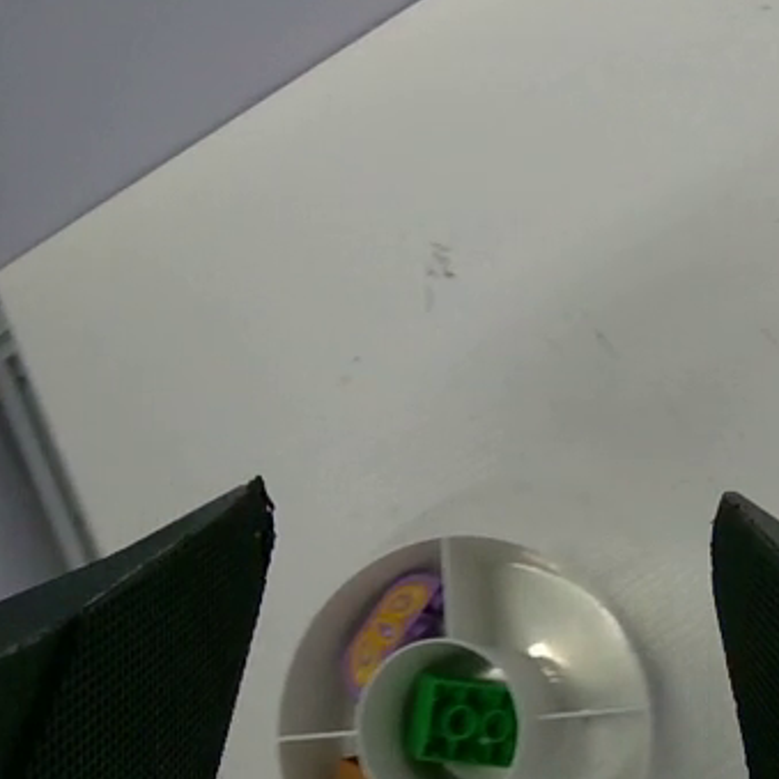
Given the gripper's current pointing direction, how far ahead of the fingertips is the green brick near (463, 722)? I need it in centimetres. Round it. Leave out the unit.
5

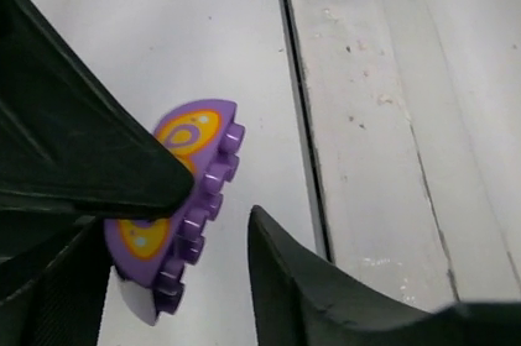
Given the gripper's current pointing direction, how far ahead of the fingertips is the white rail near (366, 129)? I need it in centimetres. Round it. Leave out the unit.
22

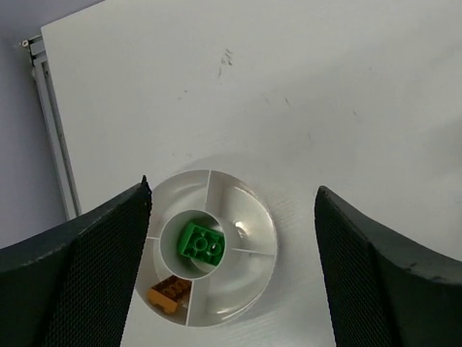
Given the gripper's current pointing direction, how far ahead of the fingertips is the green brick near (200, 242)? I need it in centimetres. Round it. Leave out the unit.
9

